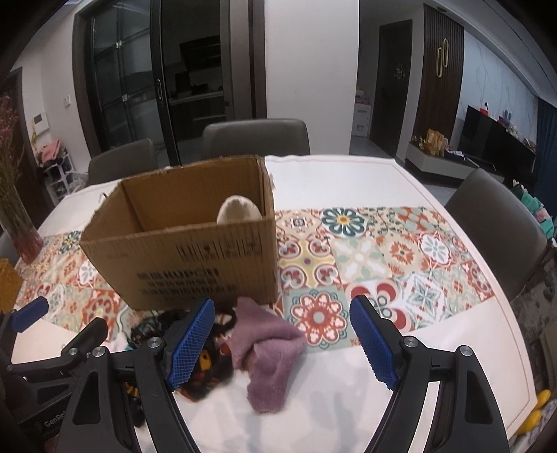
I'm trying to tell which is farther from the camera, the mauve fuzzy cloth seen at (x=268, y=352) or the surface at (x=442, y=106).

the surface at (x=442, y=106)

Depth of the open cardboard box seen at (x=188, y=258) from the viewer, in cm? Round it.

20 centimetres

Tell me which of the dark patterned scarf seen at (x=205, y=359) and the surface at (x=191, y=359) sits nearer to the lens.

the surface at (x=191, y=359)

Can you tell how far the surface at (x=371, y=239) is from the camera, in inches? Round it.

15 inches

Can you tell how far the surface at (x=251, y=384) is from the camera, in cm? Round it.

19 centimetres

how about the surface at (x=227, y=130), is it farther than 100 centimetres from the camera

no

